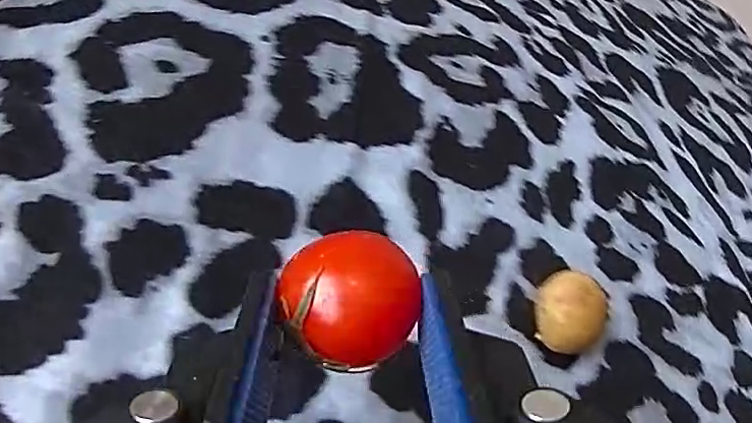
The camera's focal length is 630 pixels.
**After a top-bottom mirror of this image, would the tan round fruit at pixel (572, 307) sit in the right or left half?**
right

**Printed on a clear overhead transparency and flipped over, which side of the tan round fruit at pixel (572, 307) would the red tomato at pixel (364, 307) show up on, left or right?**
right

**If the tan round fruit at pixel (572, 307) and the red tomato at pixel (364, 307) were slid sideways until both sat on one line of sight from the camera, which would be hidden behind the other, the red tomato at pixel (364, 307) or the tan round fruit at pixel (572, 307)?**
the tan round fruit

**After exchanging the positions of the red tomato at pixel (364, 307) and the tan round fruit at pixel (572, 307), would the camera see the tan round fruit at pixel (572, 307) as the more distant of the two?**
no

